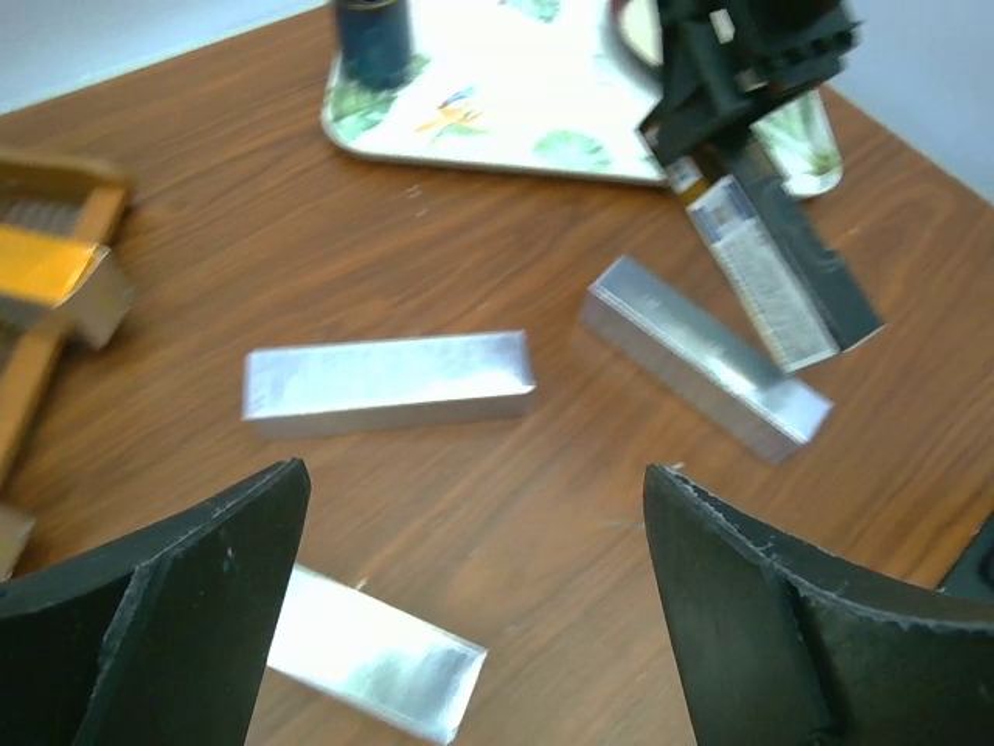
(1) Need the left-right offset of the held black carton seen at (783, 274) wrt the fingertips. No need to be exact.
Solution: 17 cm to the right
